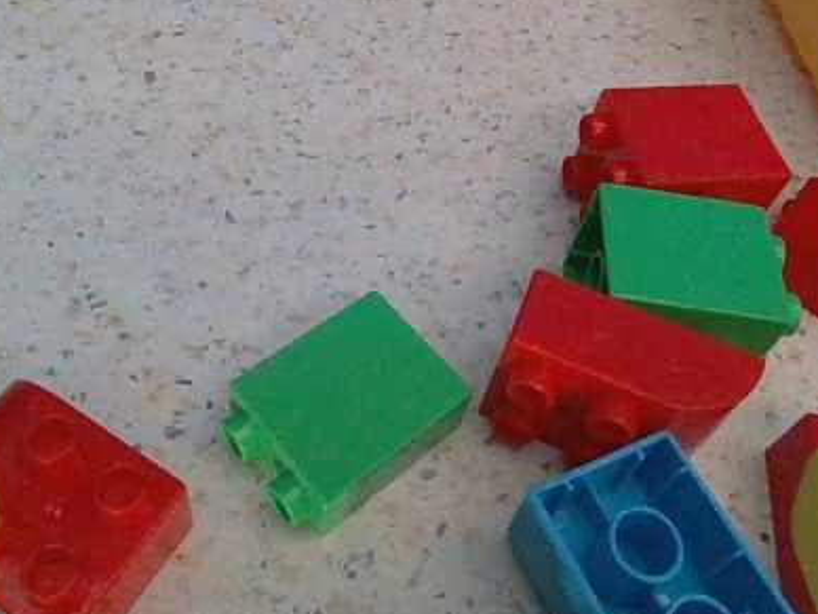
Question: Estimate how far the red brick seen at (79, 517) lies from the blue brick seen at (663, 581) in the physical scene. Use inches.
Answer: 4 inches.

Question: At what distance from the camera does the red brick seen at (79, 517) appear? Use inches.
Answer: 5 inches.

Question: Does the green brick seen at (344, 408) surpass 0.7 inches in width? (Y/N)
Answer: Y.

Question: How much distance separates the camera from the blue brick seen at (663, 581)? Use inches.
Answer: 5 inches.

